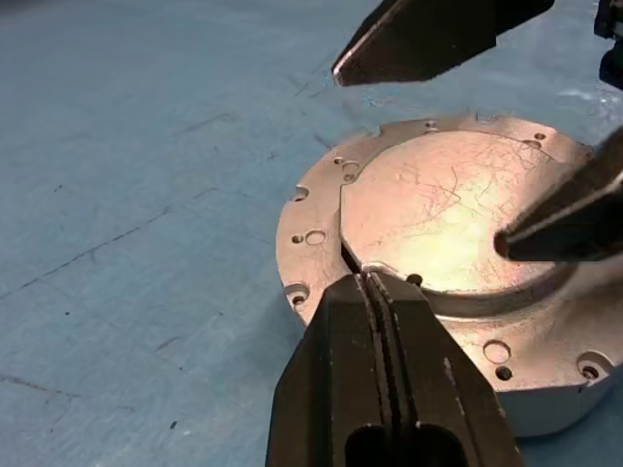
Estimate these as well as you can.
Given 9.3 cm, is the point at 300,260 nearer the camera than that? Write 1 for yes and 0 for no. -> 0
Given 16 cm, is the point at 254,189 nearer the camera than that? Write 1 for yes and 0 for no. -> 0
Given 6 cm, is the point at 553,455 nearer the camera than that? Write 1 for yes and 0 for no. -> 0
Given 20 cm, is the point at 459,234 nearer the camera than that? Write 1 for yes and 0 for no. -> 1
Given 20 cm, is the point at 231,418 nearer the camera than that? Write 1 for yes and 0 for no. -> 1
